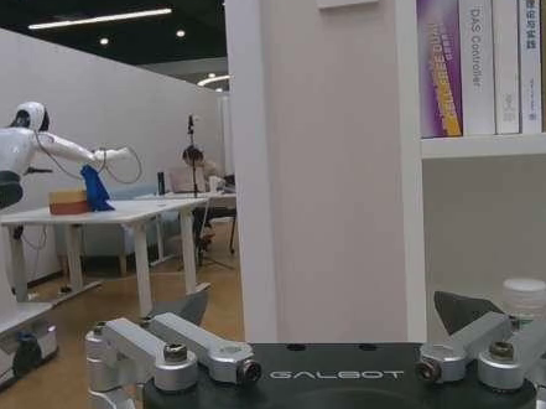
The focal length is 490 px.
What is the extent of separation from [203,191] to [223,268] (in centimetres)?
73.4

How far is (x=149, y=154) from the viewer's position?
5714 millimetres

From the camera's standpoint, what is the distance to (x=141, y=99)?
221.64 inches

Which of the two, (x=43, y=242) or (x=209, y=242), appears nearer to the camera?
(x=43, y=242)

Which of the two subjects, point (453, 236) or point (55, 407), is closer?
point (453, 236)

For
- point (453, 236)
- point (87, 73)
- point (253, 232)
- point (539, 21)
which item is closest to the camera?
point (539, 21)

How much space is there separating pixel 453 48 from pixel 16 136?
105.19 inches

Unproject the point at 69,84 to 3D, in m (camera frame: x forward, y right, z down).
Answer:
(4.641, -1.912, -1.131)

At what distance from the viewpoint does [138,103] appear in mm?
5579

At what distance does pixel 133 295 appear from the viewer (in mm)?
3783

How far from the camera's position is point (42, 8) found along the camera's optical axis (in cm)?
679.6

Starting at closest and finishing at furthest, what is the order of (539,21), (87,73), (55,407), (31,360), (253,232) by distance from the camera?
(539,21) → (253,232) → (55,407) → (31,360) → (87,73)

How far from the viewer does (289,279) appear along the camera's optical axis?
2.448 ft

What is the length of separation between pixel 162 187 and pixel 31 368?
2218mm

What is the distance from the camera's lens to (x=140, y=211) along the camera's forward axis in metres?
3.185

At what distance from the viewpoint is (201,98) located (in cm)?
684.3

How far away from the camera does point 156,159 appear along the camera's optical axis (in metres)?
5.837

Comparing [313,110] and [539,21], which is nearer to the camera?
[539,21]

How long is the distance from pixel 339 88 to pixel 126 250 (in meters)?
3.909

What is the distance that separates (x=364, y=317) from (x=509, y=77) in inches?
15.83

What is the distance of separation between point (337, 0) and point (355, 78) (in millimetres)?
111

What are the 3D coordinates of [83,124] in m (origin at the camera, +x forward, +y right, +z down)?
(4.781, -1.833, -0.779)

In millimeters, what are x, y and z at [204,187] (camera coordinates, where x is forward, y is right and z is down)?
(4292, -594, -151)
